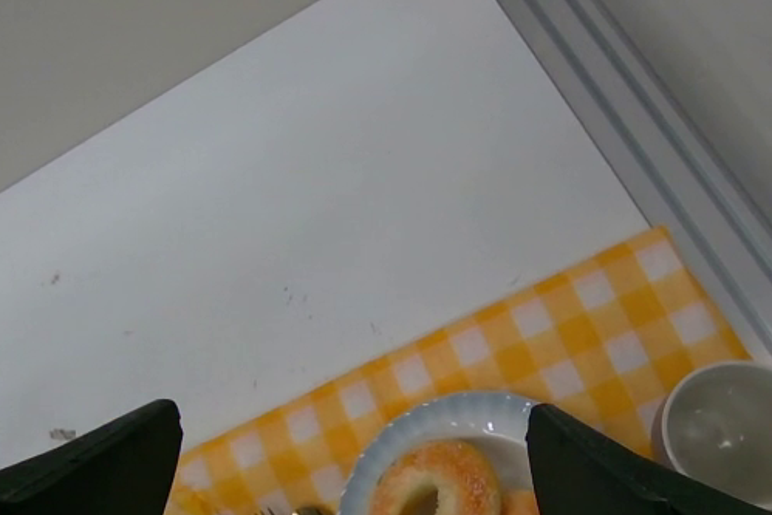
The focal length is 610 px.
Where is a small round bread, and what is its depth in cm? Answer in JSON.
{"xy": [433, 514], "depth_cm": 41.7}
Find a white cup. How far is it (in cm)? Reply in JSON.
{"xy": [740, 429], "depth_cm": 40.2}
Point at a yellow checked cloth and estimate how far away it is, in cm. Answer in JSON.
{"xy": [599, 339], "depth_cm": 45.0}
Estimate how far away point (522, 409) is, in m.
0.428
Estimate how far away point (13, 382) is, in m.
0.612
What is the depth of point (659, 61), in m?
0.524
